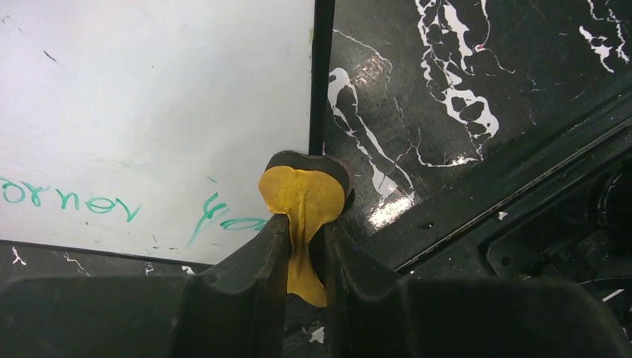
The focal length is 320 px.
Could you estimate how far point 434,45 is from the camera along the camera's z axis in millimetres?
216

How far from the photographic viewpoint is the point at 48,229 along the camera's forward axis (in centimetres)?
20.7

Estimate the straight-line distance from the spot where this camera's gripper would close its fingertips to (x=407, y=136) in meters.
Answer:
0.108

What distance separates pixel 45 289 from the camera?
0.032m

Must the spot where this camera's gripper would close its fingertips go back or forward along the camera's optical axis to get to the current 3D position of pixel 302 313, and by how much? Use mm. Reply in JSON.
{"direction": "forward", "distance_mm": 77}

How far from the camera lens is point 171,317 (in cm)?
3.1

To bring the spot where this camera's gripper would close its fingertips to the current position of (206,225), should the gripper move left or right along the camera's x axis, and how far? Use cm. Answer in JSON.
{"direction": "left", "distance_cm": 5.7}

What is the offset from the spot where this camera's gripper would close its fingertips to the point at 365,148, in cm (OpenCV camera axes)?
(4.0, -4.0, 7.0)

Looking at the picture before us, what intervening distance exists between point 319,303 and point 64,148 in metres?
0.136

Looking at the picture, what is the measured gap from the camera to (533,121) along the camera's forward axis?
0.700ft

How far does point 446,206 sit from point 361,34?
0.430ft

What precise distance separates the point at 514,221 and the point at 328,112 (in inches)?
5.76

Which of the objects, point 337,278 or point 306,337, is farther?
point 306,337

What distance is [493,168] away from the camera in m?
0.219

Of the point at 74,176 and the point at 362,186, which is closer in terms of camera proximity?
the point at 74,176

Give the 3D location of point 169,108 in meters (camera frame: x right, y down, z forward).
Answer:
(-0.054, -0.028, 0.123)

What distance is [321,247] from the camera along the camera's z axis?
123 mm

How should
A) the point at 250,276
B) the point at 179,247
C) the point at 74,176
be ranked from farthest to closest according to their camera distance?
the point at 179,247, the point at 74,176, the point at 250,276

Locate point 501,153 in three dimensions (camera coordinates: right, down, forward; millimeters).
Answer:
(131, -20, 217)

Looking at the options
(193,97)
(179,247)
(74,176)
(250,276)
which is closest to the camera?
(250,276)

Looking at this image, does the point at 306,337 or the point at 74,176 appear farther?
the point at 306,337

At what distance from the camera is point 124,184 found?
16.3 centimetres

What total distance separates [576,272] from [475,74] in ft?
0.481

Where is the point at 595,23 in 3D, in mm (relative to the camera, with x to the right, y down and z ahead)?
(189, -105, 210)

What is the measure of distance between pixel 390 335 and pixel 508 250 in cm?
22.4

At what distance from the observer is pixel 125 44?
106mm
